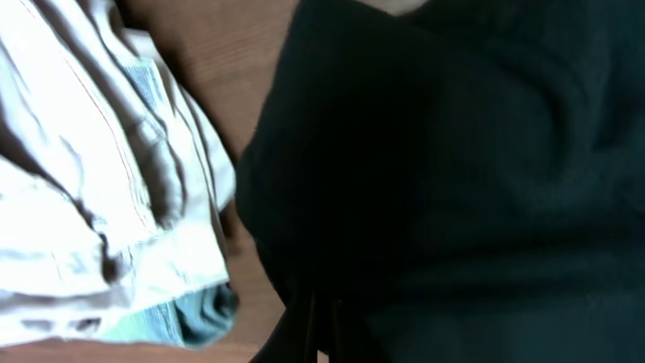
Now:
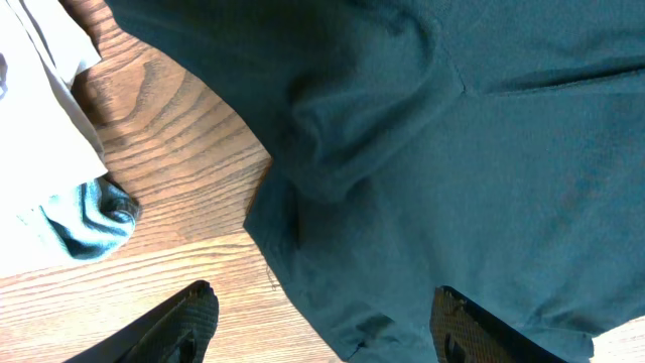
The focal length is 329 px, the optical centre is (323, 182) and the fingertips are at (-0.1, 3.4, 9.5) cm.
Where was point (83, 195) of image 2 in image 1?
[204, 292]
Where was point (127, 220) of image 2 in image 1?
[229, 315]
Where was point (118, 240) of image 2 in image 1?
[218, 332]
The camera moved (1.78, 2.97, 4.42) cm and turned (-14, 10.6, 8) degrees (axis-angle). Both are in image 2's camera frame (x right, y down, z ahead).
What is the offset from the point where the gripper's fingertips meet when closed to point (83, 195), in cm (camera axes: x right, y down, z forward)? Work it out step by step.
In image 1: (204, 292)
Lens distortion: small
Without the rotation = (204, 292) rotated by (14, -10.6, -8) degrees = (151, 233)
Shift in x = 151 - 83 = 68 px
Pixels from centre = 151 - 323 = -172 px
Depth = (focal length * move right - pixels from centre * move ahead) / shift = (329 * 1.78 - (-172) * 4.42) / 68 = (585.62 - (-760.24)) / 68 = 1345.86 / 68 = 19.8 cm
Right of the camera ≈ -14.7 cm
Down from the camera ≈ 0.8 cm
From the fingertips = (right, down, depth) - fingertips = (-14.7, 0.8, 19.8) - (-0.1, 3.4, 9.5) = (-14.6, -2.6, 10.3) cm
Would closing now pinch that exact spot? no
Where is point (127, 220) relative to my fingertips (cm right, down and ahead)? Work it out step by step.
In image 1: (229, 315)
Lens distortion: small
Without the rotation = (229, 315) rotated by (14, -10.6, -8) degrees = (183, 250)
Shift in x = 183 - 127 = 56 px
Pixels from centre = 183 - 323 = -140 px
Depth = (focal length * move right - pixels from centre * move ahead) / shift = (329 * 1.78 - (-140) * 4.42) / 56 = (585.62 - (-618.8)) / 56 = 1204.42 / 56 = 21.5 cm
Right of the camera ≈ -13.0 cm
Down from the camera ≈ 2.5 cm
From the fingertips = (right, down, depth) - fingertips = (-13.0, 2.5, 21.5) - (-0.1, 3.4, 9.5) = (-12.9, -0.9, 12.0) cm
Would closing now pinch that exact spot? no
